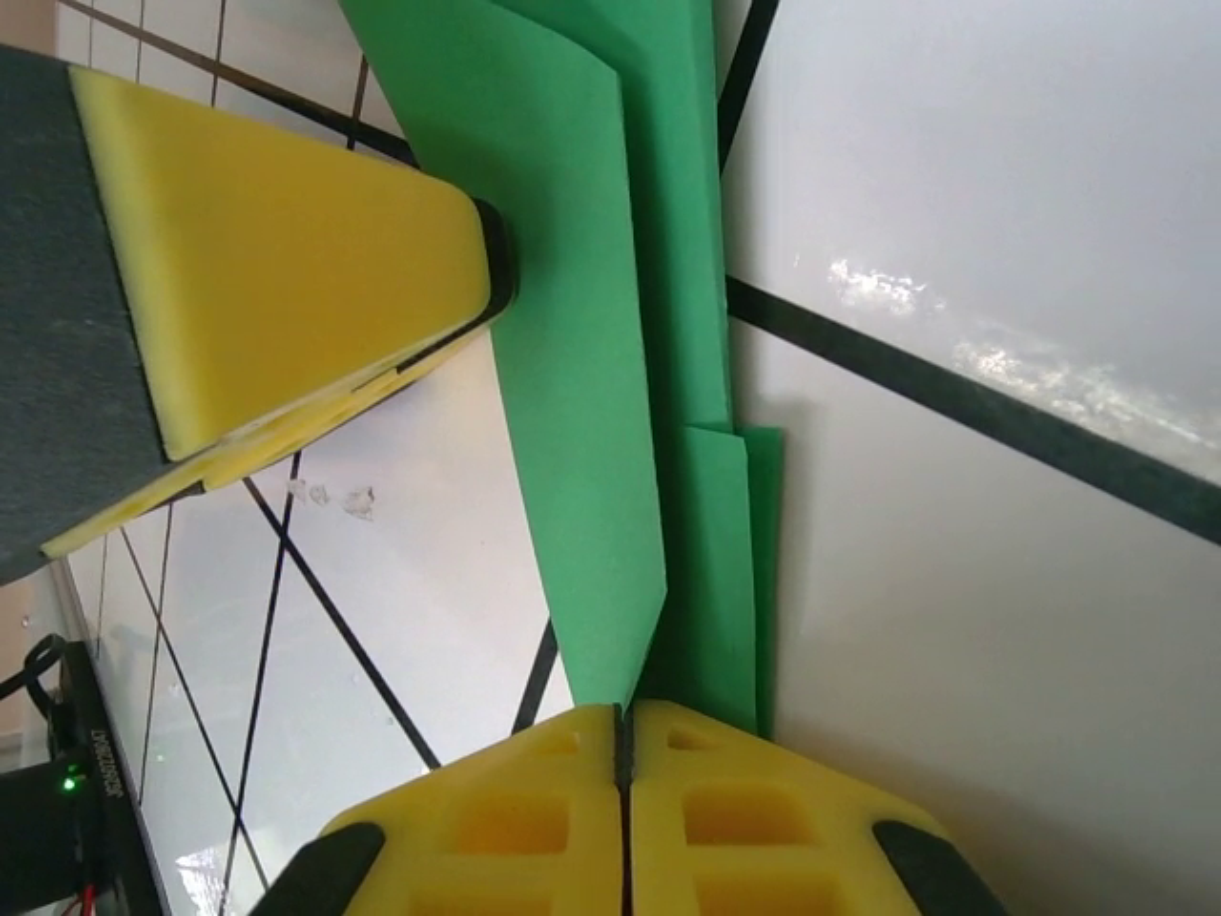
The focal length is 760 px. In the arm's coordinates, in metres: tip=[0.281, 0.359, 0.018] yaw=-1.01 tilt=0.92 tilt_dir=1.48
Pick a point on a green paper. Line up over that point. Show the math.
Green paper: at (506, 109)
Where the gripper would land: (665, 731)
Gap right in the image ≈ -0.011 m
Gap up in the image ≈ 0.082 m
Image right, in the arm's axes = (cos(yaw), sin(yaw)) = (cos(-1.01), sin(-1.01)) = (0.532, -0.847)
Image up, in the arm's axes = (-sin(yaw), cos(yaw)) = (0.847, 0.532)
Move = gap right · image right + gap up · image up = -0.011 · (0.532, -0.847) + 0.082 · (0.847, 0.532) = (0.064, 0.053) m
Target = tip + move = (0.281, 0.359) + (0.064, 0.053) = (0.345, 0.412) m
Length of the move = √(0.064² + 0.053²) = 0.083 m
Lined up before moving (within 0.02 m)? 0.083 ≥ 0.02, so no
